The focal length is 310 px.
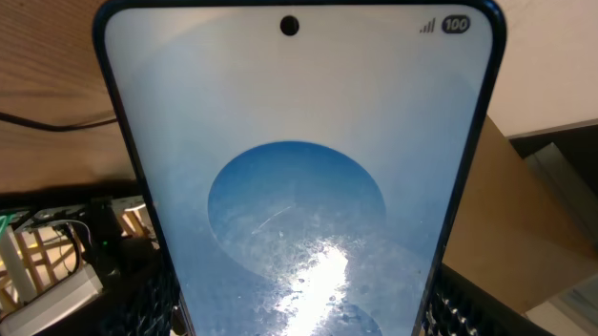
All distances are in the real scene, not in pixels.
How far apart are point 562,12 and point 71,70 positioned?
2.053ft

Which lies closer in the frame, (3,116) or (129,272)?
(3,116)

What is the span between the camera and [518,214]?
2.734 ft

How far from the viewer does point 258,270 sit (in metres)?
0.09

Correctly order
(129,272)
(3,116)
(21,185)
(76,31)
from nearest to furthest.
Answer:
(76,31), (3,116), (21,185), (129,272)

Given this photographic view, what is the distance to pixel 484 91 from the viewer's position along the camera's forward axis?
0.06m

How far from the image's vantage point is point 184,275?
0.09 m

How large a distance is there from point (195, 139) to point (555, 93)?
71.6 cm

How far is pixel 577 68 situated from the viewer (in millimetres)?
482

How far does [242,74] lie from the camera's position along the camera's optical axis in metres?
0.06

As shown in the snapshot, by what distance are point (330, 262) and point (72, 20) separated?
28.4 cm

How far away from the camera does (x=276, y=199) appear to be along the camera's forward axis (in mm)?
76

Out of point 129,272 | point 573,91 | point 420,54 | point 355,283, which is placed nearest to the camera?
point 420,54

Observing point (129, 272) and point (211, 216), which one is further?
point (129, 272)

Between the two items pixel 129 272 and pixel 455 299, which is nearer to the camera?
pixel 455 299

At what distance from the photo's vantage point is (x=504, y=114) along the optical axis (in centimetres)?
80.0

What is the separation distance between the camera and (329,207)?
0.250ft

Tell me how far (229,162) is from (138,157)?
2.1 centimetres

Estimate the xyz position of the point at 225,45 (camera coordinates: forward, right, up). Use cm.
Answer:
(6.0, -1.4, 2.4)

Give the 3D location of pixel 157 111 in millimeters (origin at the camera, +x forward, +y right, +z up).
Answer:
(67, -30, 12)

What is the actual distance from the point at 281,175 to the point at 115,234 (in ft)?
1.73

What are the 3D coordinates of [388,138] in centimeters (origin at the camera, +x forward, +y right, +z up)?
(6.8, 2.0, 0.6)

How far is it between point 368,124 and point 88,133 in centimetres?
42.1
